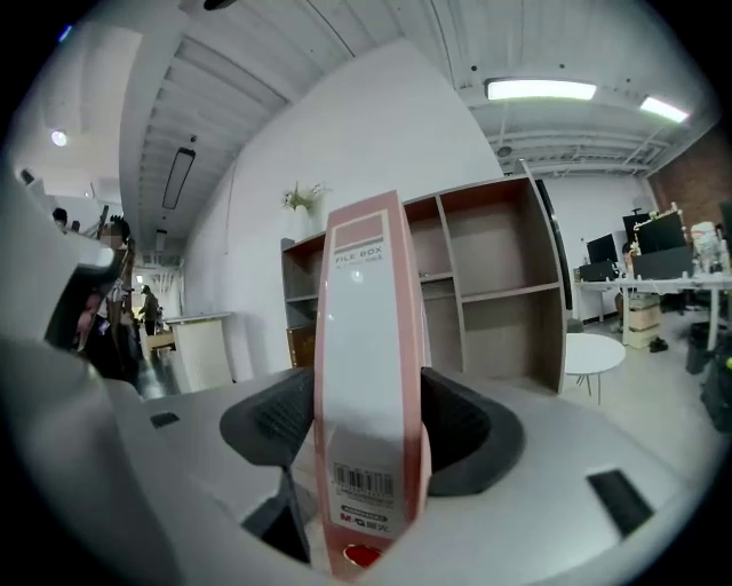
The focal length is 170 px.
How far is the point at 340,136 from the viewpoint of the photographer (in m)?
0.715

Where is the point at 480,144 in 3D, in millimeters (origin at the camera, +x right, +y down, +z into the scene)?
(392, -506, 445)

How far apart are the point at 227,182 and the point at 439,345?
8.260 ft

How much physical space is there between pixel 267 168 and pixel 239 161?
2.758 ft

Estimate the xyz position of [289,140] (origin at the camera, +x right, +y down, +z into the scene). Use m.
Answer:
(-0.558, -1.017, 0.915)

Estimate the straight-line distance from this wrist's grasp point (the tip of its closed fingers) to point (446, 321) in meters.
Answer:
0.483

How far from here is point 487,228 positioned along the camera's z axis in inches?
17.82

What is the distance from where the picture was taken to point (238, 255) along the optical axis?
46.01 inches

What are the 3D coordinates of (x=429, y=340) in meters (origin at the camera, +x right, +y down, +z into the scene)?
(0.195, 0.177, 0.542)

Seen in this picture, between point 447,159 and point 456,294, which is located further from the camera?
point 447,159

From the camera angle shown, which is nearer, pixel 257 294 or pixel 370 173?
pixel 370 173

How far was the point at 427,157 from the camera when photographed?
0.535 metres

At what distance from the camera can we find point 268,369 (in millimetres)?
992

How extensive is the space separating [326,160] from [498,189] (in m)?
0.786

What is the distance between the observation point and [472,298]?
0.369m

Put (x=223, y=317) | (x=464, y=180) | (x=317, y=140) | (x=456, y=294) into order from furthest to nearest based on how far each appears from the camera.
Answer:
(x=223, y=317) > (x=317, y=140) > (x=464, y=180) > (x=456, y=294)

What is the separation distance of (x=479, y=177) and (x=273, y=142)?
148.0 cm

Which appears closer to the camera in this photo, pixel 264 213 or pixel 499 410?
pixel 499 410

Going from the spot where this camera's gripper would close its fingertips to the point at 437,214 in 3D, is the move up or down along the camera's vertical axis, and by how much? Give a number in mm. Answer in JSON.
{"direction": "up", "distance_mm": 284}

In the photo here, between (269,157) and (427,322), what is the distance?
5.056 ft

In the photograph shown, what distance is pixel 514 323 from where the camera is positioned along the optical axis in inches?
16.52

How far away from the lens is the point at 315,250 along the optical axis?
72.4cm

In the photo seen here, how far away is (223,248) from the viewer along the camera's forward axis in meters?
1.351

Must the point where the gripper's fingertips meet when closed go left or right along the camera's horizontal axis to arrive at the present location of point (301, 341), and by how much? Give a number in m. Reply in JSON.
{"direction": "left", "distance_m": 0.261}

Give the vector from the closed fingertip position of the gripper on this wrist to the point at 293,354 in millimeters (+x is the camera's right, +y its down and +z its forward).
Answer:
(-287, 203, 494)

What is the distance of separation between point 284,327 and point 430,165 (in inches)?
40.50

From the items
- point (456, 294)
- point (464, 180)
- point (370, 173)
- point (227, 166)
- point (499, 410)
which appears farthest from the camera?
point (227, 166)
